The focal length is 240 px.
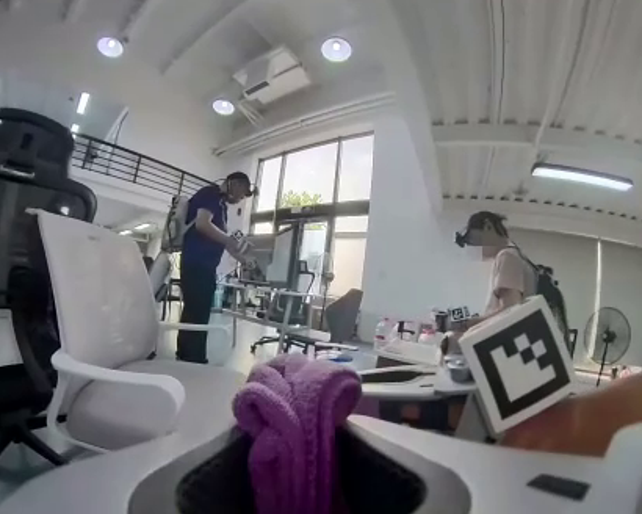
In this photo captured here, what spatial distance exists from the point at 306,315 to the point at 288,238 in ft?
2.721

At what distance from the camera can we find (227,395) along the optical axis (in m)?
0.552

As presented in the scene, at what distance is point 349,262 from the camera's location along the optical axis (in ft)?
15.739

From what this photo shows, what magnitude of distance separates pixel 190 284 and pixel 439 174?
9.533ft

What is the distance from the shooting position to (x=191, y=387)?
54.1 cm

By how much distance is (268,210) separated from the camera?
235.46 inches

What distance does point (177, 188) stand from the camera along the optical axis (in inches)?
204.17

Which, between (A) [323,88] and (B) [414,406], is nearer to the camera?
(B) [414,406]

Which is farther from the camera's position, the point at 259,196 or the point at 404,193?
the point at 259,196

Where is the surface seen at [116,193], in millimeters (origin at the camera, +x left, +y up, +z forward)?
(4140, 1522, 3894)

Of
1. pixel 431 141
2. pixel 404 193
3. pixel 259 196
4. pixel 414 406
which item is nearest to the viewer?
pixel 414 406

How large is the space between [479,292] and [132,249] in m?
4.312

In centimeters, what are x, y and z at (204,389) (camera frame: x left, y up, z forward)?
(33.1, -37.3, 55.2)

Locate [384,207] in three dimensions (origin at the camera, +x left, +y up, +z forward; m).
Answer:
(-1.160, 0.915, 4.391)

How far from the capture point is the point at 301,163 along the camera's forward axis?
5.750m

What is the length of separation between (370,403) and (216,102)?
630.2 centimetres

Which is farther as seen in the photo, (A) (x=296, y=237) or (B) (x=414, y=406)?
(A) (x=296, y=237)

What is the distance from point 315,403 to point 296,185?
19.503 ft

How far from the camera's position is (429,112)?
6.978ft

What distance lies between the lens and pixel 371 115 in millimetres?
4708

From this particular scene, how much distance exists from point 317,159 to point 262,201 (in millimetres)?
1761

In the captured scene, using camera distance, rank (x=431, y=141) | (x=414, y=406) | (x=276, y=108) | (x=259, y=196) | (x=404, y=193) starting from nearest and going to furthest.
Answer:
(x=414, y=406), (x=431, y=141), (x=404, y=193), (x=276, y=108), (x=259, y=196)

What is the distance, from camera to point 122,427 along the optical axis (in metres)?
0.299
